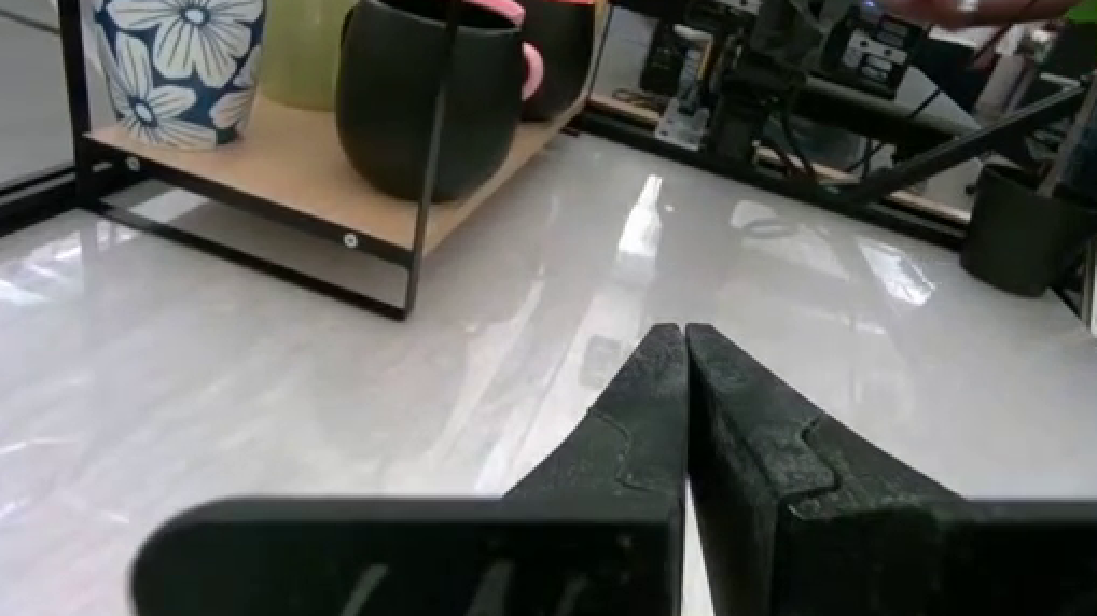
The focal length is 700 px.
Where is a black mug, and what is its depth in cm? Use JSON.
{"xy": [393, 74], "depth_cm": 35.1}
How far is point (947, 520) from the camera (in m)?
0.036
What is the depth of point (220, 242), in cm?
40.3
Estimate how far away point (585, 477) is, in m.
0.062
